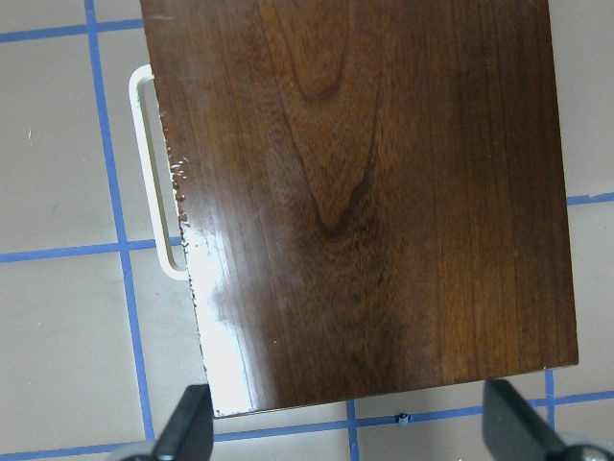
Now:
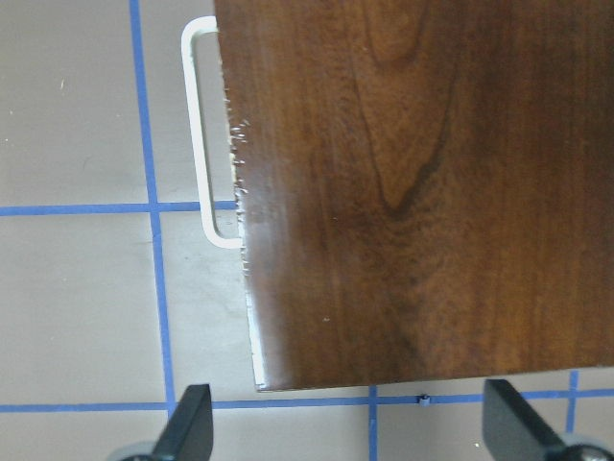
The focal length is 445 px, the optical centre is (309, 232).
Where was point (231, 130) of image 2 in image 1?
[171, 167]
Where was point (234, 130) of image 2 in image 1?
[174, 167]
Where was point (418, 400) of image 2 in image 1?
[397, 420]
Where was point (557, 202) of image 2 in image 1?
[486, 213]
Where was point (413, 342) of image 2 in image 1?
[362, 358]
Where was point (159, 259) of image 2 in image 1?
[131, 297]
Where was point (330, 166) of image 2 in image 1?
[268, 194]
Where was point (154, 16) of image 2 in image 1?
[115, 66]
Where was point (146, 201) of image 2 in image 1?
[115, 240]
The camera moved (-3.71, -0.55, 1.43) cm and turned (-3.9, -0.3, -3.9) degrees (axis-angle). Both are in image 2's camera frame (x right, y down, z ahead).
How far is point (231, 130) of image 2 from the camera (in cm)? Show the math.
Match in image 1: (171, 167)
Lens distortion: small
Without the rotation = (171, 167) rotated by (3.9, 0.3, 3.9) degrees = (178, 127)
Disparity in x = 178 − 231 = -53 px
Pixels from centre = 178 − 309 = -131 px
Depth = (focal length × move right − pixels from centre × move ahead) / disparity = (445 × (-3.71) − (-131) × 1.43) / (-53) = (-1650.95 − (-187.33)) / (-53) = -1463.62 / (-53) = 27.6 cm
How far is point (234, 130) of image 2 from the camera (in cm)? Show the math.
Match in image 1: (174, 167)
Lens distortion: small
Without the rotation = (174, 167) rotated by (3.9, 0.3, 3.9) degrees = (181, 127)
Disparity in x = 181 − 234 = -53 px
Pixels from centre = 181 − 309 = -128 px
Depth = (focal length × move right − pixels from centre × move ahead) / disparity = (445 × (-3.71) − (-128) × 1.43) / (-53) = (-1650.95 − (-183.04)) / (-53) = -1467.91 / (-53) = 27.7 cm
